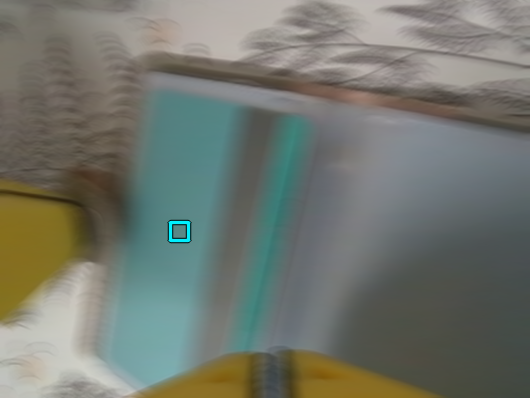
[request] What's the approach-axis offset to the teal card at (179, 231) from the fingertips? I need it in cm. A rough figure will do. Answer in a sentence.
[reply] The along-axis distance from the fingertips to the teal card at (179, 231) works out to 4 centimeters.
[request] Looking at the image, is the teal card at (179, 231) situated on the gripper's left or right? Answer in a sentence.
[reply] To bring the tool in line with the teal card at (179, 231), nudge it left.
